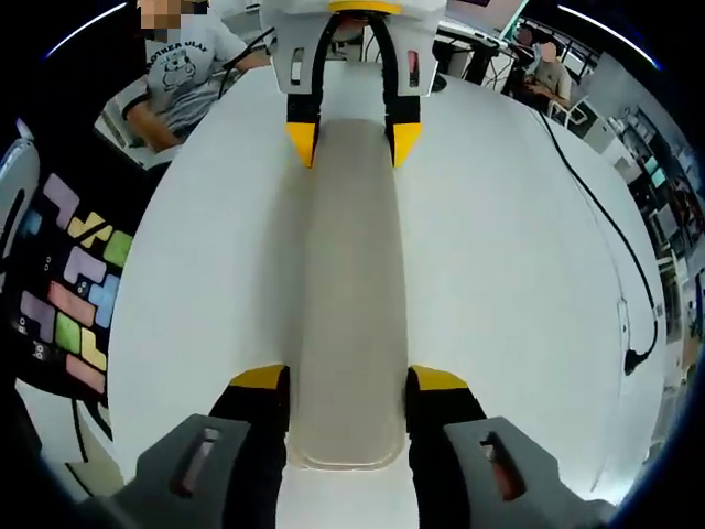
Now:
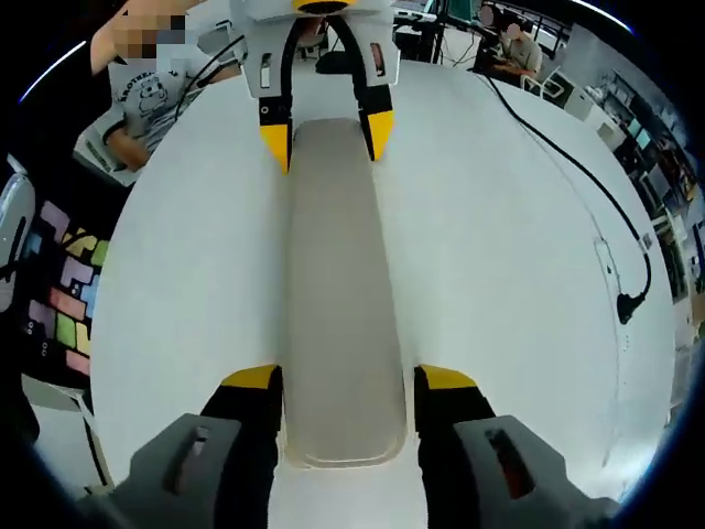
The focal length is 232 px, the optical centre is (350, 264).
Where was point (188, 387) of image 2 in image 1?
hidden
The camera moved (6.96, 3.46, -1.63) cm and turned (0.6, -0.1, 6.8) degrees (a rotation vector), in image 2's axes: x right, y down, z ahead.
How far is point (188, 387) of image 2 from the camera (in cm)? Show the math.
Same point in image 1: hidden, so can't triangulate
Estimated depth ≈ 11.3 cm
